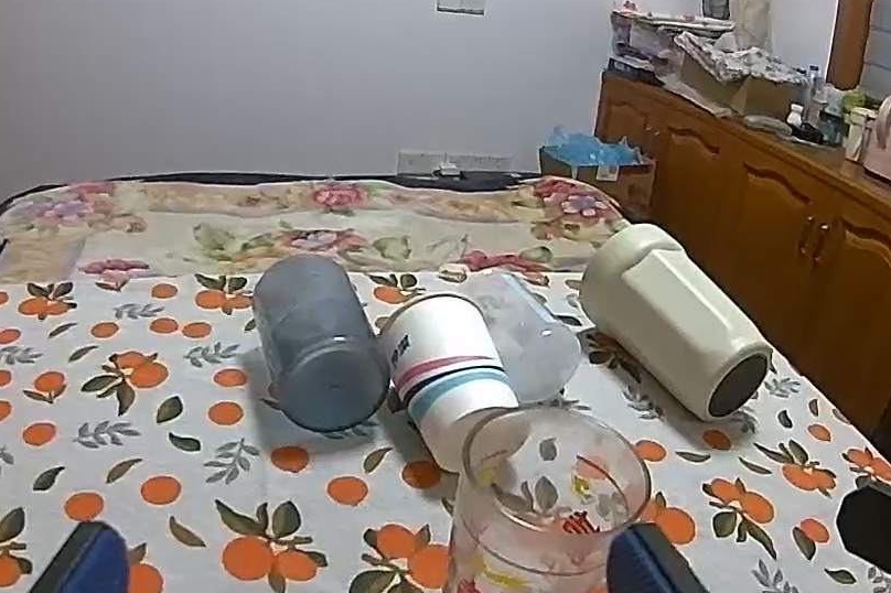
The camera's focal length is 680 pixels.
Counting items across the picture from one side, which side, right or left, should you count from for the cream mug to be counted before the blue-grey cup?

right

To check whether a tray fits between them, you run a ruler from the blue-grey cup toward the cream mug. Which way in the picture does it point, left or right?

right

